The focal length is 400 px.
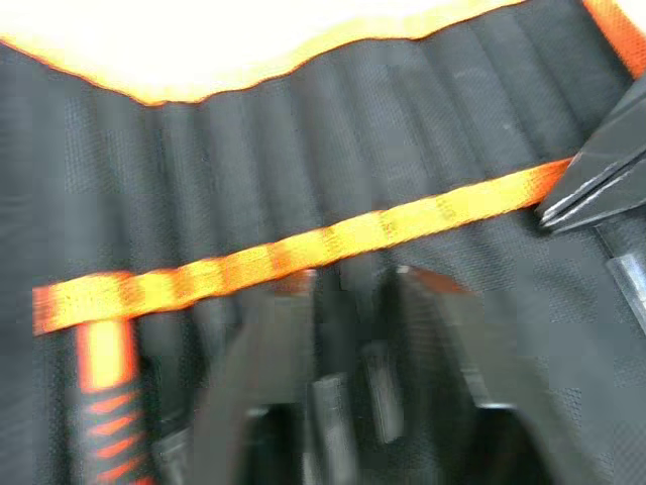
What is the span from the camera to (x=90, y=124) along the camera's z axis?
0.357 ft

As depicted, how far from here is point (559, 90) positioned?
123 millimetres

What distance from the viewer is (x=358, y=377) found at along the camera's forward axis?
0.306 ft

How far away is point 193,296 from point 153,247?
17mm

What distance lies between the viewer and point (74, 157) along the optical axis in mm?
104

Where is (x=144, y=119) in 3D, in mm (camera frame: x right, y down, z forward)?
(-52, -36, 117)

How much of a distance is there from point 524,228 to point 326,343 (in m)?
0.059

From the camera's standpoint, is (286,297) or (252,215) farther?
(252,215)

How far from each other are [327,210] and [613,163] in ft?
0.239

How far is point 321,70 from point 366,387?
3.85 inches

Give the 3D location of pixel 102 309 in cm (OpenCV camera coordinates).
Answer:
(-5.3, 1.6, 9.5)

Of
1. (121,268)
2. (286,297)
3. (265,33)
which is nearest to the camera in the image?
(286,297)

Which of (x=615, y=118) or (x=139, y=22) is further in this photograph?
(x=139, y=22)

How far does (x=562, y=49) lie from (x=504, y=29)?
0.020 meters

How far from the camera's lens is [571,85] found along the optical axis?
0.123 metres

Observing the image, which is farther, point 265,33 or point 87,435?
point 265,33

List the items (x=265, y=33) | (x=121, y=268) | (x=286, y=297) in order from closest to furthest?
1. (x=286, y=297)
2. (x=121, y=268)
3. (x=265, y=33)

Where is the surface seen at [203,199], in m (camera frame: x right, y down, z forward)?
(-0.033, -0.011, 0.110)

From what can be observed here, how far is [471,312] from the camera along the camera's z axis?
72 millimetres

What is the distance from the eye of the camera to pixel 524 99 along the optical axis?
12.4cm

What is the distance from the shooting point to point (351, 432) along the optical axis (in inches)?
3.52

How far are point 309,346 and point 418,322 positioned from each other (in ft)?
0.081

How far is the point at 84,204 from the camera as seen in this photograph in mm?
101
